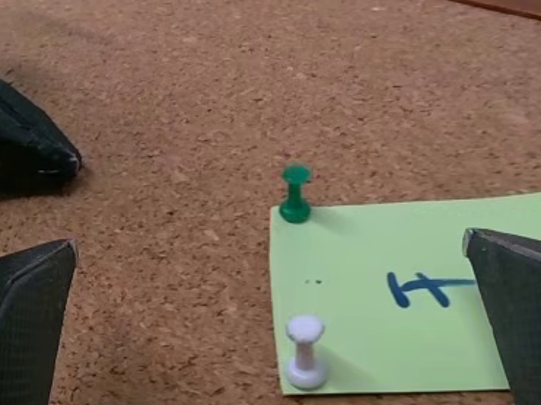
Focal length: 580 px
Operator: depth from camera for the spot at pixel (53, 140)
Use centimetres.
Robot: Roughly 14.8 centimetres
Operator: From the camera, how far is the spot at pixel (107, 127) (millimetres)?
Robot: Roughly 176 millimetres
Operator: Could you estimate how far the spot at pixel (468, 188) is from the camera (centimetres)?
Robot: Roughly 14.8 centimetres
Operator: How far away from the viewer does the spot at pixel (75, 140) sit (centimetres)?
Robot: Roughly 17.2 centimetres
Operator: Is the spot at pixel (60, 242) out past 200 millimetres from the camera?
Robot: No
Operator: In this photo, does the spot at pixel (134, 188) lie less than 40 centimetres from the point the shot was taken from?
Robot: Yes
